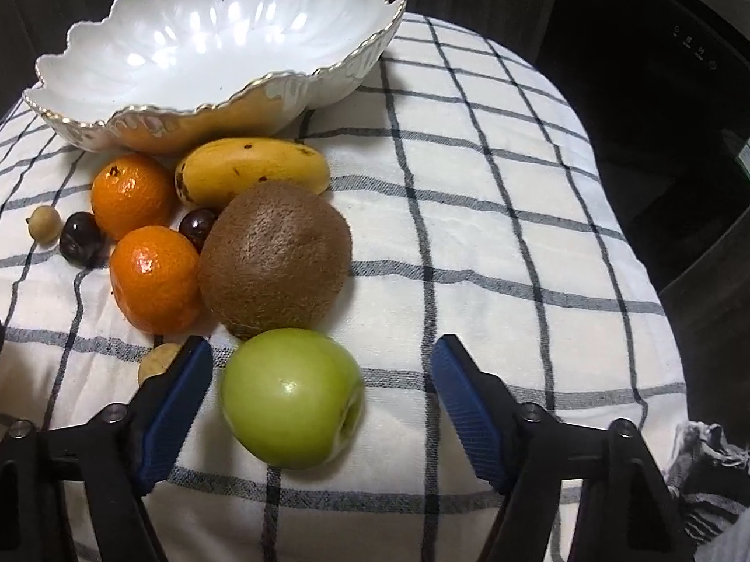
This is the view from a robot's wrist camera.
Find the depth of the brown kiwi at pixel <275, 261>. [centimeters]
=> 12.2 centimeters
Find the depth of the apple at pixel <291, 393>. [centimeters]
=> 9.6 centimeters
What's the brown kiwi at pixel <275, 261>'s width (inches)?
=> 2.1 inches
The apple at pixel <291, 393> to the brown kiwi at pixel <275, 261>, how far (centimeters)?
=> 4.5 centimeters
